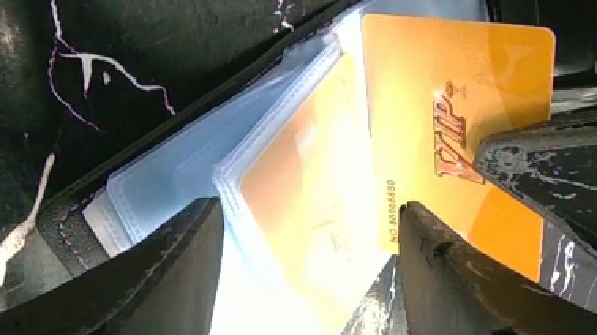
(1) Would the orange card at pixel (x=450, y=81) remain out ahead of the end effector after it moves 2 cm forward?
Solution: yes
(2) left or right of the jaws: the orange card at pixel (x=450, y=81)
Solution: right
